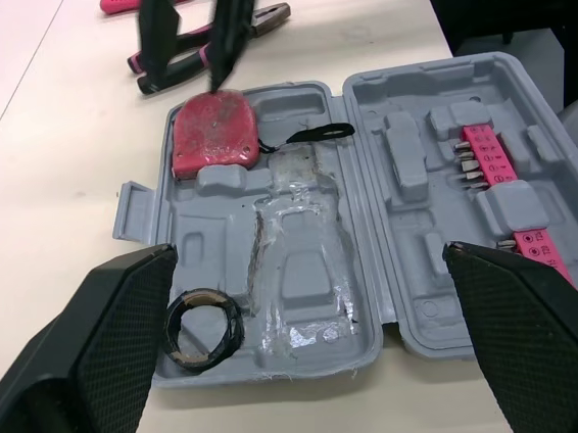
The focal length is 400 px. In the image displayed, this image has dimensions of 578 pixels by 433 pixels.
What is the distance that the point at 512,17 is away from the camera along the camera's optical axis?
0.822m

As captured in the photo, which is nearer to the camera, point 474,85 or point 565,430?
point 565,430

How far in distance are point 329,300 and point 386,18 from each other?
26.5cm

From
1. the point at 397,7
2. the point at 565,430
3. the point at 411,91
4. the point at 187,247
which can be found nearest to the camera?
the point at 565,430

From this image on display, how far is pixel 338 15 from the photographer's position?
1.200 ft

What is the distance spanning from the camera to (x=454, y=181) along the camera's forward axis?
0.234 m

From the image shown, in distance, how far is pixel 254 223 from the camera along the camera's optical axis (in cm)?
24.2

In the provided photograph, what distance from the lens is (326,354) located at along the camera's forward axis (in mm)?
194

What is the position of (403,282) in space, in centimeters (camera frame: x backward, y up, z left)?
(-20.2, -3.3, -5.8)

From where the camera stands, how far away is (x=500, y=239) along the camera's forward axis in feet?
0.685

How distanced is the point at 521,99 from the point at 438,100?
0.163ft

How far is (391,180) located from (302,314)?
0.094m

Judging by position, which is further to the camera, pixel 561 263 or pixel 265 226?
pixel 265 226

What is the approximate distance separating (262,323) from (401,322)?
6.9 centimetres

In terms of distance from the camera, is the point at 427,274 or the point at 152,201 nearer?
the point at 427,274

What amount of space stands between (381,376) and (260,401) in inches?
2.35

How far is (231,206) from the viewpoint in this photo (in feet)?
0.827

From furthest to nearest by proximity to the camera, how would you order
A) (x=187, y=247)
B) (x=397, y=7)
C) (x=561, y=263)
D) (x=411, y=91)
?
(x=397, y=7) → (x=411, y=91) → (x=187, y=247) → (x=561, y=263)

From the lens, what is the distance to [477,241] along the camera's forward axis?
211mm

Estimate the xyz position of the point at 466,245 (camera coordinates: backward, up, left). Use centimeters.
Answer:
(-9.9, -0.7, -4.3)

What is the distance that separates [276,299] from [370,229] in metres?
0.066

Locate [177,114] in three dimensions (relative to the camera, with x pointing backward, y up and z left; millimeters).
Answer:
(-297, 76, 84)

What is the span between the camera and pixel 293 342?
0.201 meters
